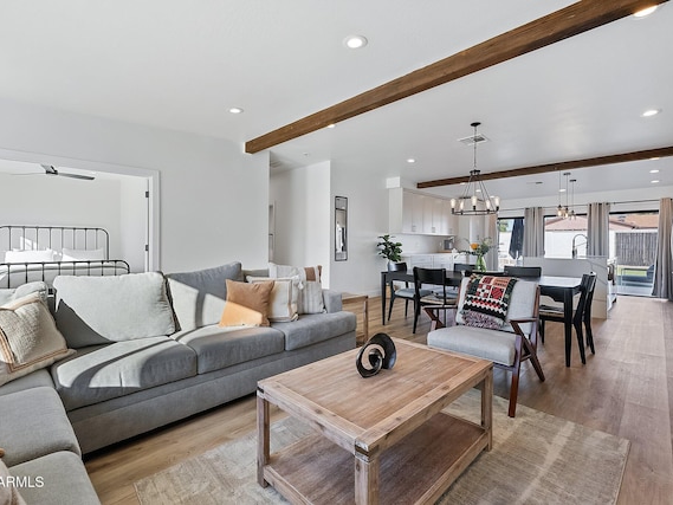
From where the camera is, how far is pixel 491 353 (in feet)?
8.12

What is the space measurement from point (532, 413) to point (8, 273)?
194 inches

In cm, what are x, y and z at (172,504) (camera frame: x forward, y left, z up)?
(157, 75, -115)

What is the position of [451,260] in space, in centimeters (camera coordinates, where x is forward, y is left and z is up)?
(869, -290, -21)

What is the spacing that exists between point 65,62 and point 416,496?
3540 millimetres

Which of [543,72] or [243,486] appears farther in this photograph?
[543,72]

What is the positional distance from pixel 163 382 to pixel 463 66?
2.92 m

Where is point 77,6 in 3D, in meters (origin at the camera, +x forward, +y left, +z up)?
(1.94, 1.46, 1.39)

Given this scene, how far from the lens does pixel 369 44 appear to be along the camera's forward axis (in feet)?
7.63

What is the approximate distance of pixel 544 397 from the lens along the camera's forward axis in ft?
8.59

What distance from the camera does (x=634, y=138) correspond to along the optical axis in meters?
4.33

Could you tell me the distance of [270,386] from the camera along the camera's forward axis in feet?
5.50

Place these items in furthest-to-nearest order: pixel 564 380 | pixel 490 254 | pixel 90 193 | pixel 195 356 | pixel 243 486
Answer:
pixel 490 254 → pixel 90 193 → pixel 564 380 → pixel 195 356 → pixel 243 486

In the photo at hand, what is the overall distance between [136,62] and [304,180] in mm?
4004

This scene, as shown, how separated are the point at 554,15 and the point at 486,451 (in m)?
2.54

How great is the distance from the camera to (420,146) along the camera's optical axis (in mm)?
4862

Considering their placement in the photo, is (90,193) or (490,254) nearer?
(90,193)

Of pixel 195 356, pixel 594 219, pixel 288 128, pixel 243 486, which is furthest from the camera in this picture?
pixel 594 219

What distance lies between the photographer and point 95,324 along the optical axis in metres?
2.39

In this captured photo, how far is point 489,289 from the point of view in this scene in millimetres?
2994

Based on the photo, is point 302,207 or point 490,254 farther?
point 490,254

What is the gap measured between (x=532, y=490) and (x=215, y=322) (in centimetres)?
245

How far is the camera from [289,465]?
5.46 feet
